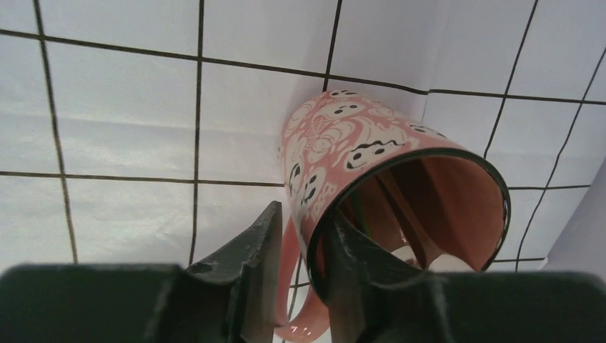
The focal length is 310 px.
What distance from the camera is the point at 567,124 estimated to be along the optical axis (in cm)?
26.8

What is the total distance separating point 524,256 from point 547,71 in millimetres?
193

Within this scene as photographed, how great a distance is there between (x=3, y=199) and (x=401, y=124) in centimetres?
24.4

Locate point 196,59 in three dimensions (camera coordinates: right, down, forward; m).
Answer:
(-0.066, -0.068, 0.186)

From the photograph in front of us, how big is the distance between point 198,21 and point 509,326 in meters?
0.198

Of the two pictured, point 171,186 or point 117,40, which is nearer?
point 117,40

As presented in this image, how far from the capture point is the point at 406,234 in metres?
0.159

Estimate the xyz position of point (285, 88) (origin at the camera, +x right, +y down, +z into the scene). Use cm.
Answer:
(-1.3, -5.5, 20.4)

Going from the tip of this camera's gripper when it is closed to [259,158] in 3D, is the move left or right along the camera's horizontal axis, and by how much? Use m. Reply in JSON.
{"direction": "left", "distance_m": 0.031}

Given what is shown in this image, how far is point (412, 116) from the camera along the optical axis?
232 mm

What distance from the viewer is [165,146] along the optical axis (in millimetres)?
203

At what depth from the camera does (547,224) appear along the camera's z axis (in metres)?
0.315

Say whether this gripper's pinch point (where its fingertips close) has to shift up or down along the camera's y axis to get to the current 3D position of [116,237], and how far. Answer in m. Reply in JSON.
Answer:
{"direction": "down", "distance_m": 0.031}

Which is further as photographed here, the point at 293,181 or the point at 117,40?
the point at 117,40

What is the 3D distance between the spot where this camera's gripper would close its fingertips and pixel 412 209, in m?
0.063

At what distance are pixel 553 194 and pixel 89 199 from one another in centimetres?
40.0

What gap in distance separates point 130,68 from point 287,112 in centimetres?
9.8

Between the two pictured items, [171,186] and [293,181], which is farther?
[171,186]

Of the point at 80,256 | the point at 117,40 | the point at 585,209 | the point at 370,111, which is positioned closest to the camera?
the point at 370,111

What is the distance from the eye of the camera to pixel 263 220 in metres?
0.114

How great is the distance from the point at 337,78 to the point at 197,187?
124 mm

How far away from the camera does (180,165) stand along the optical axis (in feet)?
0.688

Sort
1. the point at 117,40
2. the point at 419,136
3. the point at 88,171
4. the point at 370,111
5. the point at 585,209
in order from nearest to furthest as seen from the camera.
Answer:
the point at 419,136, the point at 370,111, the point at 117,40, the point at 88,171, the point at 585,209

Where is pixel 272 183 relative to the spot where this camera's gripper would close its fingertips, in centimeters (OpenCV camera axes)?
(-2.3, -0.8, 8.0)

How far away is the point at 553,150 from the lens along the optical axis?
27.7 centimetres

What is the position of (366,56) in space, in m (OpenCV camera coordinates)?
(0.041, -0.077, 0.207)

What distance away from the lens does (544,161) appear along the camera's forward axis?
0.280 m
